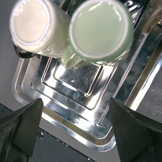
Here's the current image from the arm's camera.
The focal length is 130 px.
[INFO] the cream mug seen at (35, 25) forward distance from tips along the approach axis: 0.10 m.
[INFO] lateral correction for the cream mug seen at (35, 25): Left.
